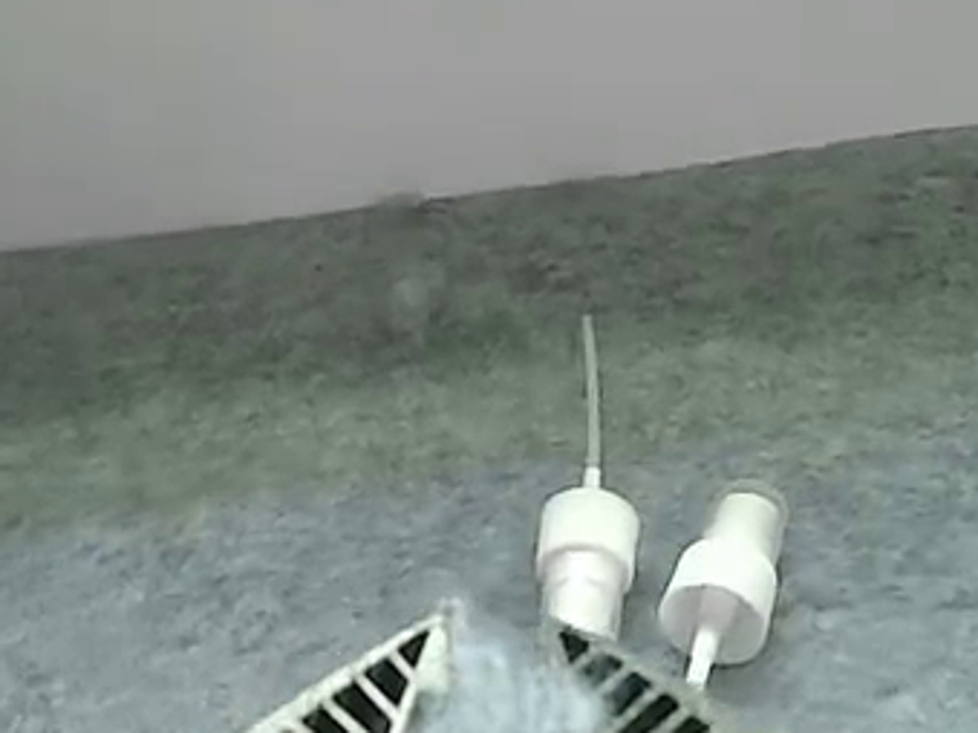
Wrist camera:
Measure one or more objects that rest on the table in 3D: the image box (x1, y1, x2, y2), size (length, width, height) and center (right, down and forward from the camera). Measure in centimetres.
- white spray pump nozzle: [658, 485, 788, 687], [4.9, 2.2, 2.1], [5.4, 4.8, 27.9] cm
- white spray pump nozzle: [537, 315, 640, 638], [9.0, 2.1, 2.1], [2.5, 3.2, 30.8] cm

